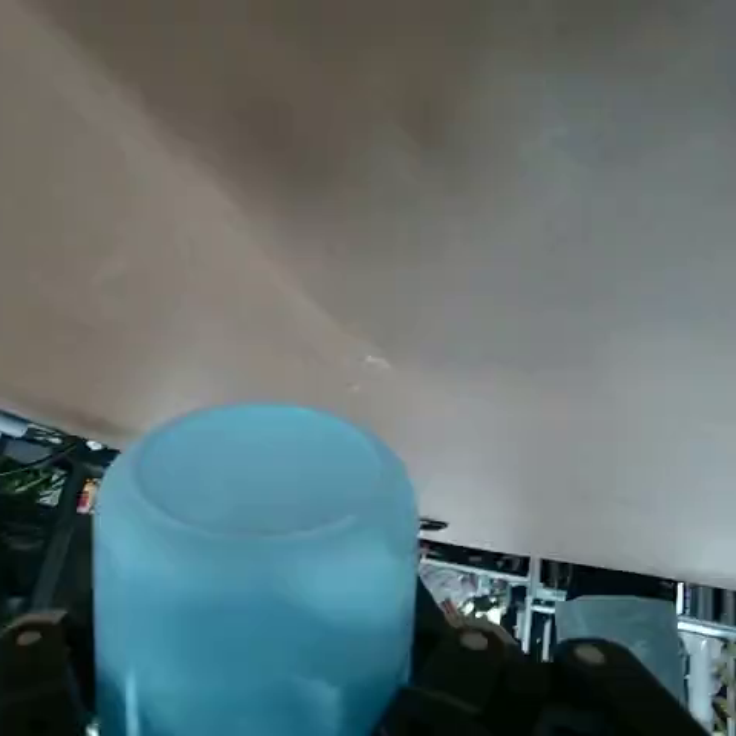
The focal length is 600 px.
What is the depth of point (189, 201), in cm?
15.5
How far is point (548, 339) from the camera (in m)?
0.19
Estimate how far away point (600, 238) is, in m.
0.13
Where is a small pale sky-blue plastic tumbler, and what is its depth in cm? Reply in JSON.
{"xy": [255, 543], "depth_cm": 9.8}
